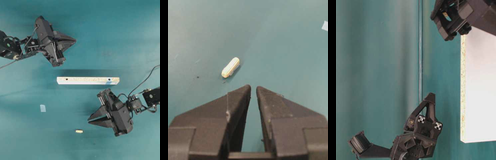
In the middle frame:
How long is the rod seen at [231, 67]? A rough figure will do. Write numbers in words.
Three centimetres
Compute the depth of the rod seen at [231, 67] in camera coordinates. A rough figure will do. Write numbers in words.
Twenty-two centimetres
